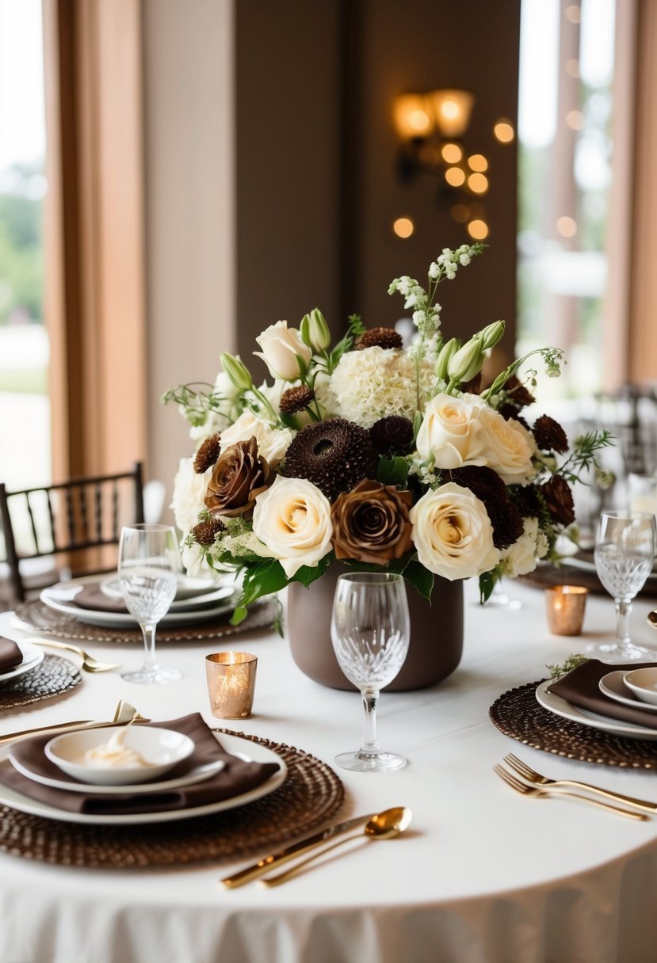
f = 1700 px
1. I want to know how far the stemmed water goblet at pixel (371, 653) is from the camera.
Around 1.49 m.
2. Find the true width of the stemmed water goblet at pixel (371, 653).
Around 0.06 m across.
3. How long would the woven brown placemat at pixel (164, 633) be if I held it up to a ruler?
0.30 m or so.
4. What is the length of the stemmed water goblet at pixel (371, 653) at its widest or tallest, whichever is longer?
That's around 0.17 m.
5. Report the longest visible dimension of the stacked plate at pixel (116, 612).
It's 0.23 m long.
